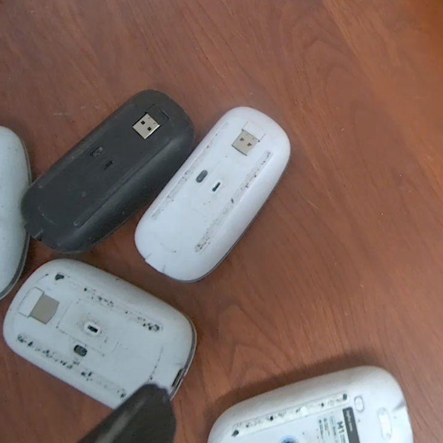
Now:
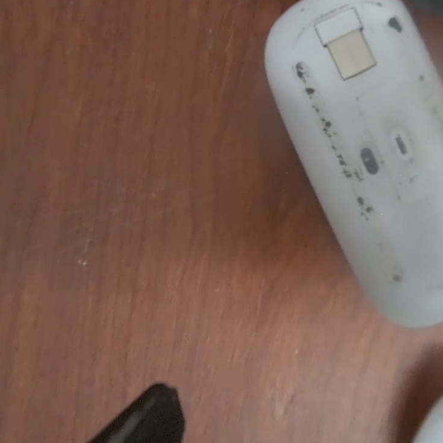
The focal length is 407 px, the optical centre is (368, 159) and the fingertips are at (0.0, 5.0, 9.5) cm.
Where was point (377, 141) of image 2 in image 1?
[78, 337]
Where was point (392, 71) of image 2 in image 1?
[69, 298]
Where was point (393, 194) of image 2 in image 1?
[99, 356]
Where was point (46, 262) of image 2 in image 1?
out of view
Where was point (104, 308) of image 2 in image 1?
out of view
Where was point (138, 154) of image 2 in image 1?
out of view
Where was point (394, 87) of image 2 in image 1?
[74, 305]
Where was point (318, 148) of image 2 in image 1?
[51, 366]
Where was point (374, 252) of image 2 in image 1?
[104, 391]
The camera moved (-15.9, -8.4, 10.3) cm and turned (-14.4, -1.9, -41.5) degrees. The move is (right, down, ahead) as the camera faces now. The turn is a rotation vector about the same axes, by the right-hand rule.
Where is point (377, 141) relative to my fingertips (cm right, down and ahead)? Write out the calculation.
Same point in image 1: (78, 337)
Lens distortion: small
With the camera's turn undone = (78, 337) rotated by (14.4, 1.9, 41.5) degrees = (91, 13)
Parallax in x = 91 - 377 = -286 px
Pixels from centre = 91 - 368 = -277 px
Depth = (focal length * move right - pixels from centre * move ahead) / parallax = (407 * (-15.9) - (-277) * 10.3) / (-286) = (-6471.3 - (-2853.1)) / (-286) = -3618.2 / (-286) = 12.7 cm
Right of the camera = (x - centre x) * depth / focal length = (377 - 368) * 12.7 / 407 = 0.3 cm
Down from the camera = (y - centre y) * depth / focal length = (141 - 159) * 12.7 / 407 = -0.6 cm
From the fingertips = (right, down, depth) - fingertips = (0.3, -0.6, 12.7) - (0.0, 5.0, 9.5) = (0.3, -5.6, 3.2) cm
If I closed now, would that point be between the fingertips? no
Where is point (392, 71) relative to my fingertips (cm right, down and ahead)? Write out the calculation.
Same point in image 1: (69, 298)
Lens distortion: small
With the camera's turn undone = (69, 298) rotated by (14.4, 1.9, 41.5) degrees = (103, -24)
Parallax in x = 103 - 392 = -289 px
Pixels from centre = 103 - 368 = -265 px
Depth = (focal length * move right - pixels from centre * move ahead) / parallax = (407 * (-15.9) - (-265) * 10.3) / (-289) = (-6471.3 - (-2729.5)) / (-289) = -3741.8 / (-289) = 12.9 cm
Right of the camera ~ 0.7 cm
Down from the camera ~ -2.6 cm
From the fingertips = (right, down, depth) - fingertips = (0.7, -2.6, 12.9) - (0.0, 5.0, 9.5) = (0.7, -7.6, 3.4) cm
If I closed now, would that point be between the fingertips? no
